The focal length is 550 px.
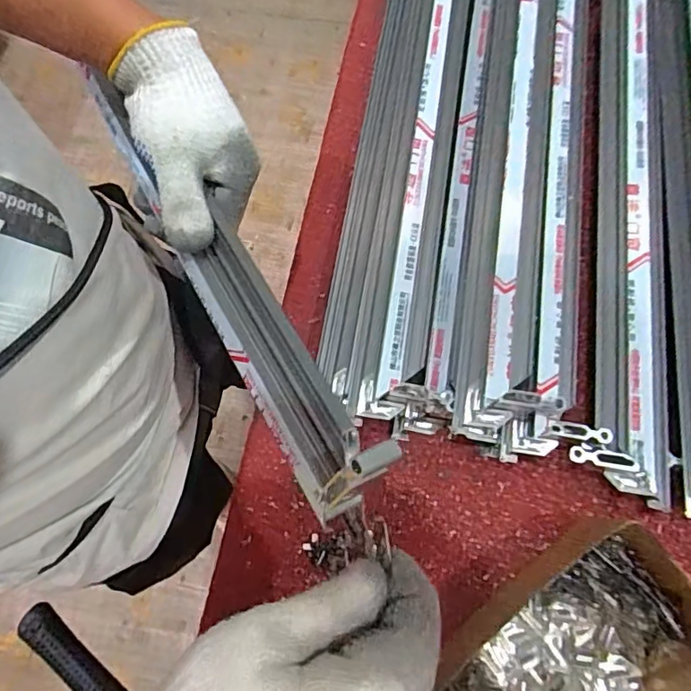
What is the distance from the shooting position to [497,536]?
455 mm

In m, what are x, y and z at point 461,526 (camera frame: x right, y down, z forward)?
(0.092, 0.145, 0.457)

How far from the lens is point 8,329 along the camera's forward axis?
0.763 feet

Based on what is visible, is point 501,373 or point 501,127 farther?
point 501,127

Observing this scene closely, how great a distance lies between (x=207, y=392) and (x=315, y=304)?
0.138 m

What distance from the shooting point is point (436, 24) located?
19.53 inches

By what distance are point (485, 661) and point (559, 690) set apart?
0.169 feet

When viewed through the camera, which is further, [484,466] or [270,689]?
[484,466]

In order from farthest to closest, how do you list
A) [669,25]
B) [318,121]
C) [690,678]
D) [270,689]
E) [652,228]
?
[318,121] > [669,25] > [652,228] > [690,678] > [270,689]

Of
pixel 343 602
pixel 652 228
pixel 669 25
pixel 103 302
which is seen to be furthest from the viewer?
pixel 669 25

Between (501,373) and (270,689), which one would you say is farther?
(501,373)

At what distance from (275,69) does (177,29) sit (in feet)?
5.200

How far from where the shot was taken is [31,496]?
11.85 inches

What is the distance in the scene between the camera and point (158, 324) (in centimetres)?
36.5

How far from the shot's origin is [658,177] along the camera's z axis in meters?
0.477

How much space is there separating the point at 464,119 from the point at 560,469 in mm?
334

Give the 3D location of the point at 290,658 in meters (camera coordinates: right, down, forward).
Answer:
(-0.024, 0.136, 0.247)

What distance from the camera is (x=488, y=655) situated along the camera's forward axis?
41.6 cm

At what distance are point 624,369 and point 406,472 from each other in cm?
18.9

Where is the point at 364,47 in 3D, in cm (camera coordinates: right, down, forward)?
(2.0, -32.5, 57.9)

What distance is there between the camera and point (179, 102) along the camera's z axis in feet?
1.054

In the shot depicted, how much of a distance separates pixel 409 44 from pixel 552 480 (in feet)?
1.416

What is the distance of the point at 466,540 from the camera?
455 mm
